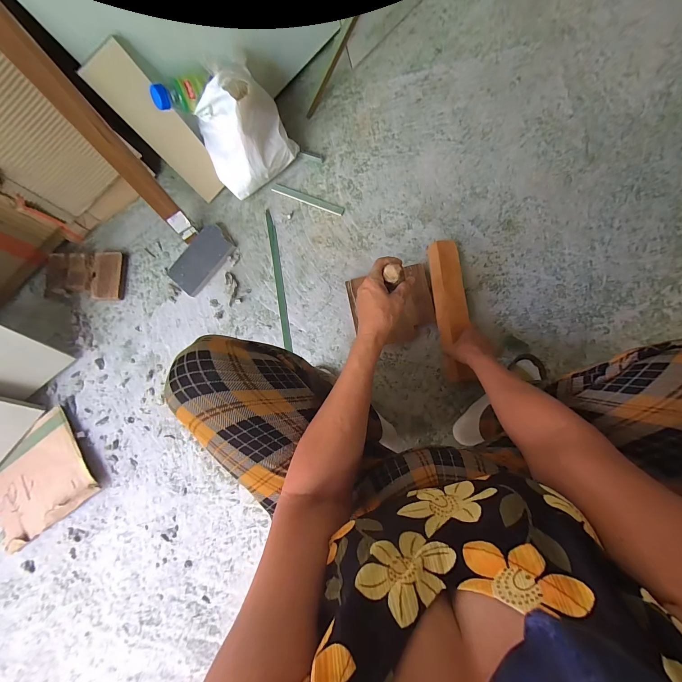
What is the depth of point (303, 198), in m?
0.768
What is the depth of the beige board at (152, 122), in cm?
65.6
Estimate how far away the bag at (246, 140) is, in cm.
70.6
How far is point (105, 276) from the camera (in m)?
0.788
